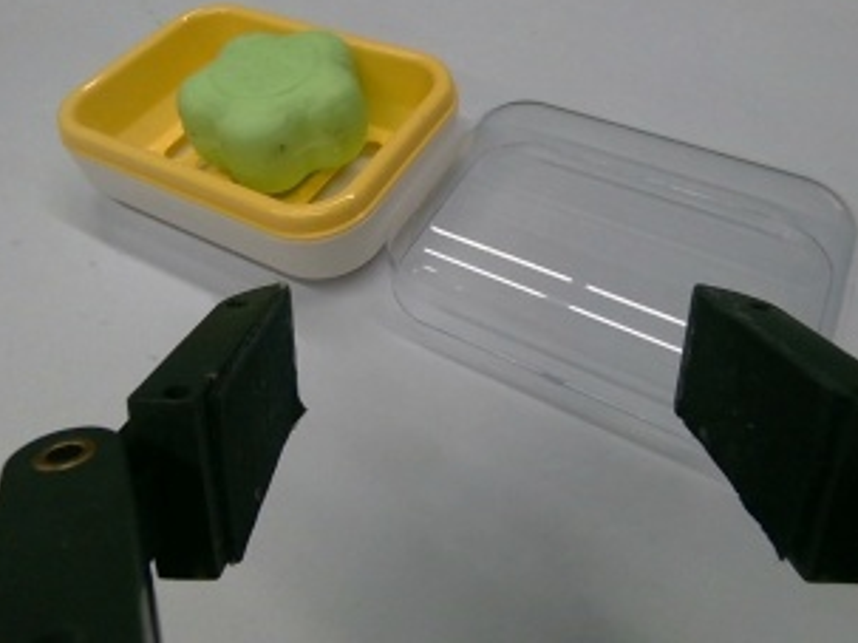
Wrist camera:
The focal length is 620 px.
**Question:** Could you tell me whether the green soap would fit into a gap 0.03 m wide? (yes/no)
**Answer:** no

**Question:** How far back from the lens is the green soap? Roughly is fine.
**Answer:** 0.20 m

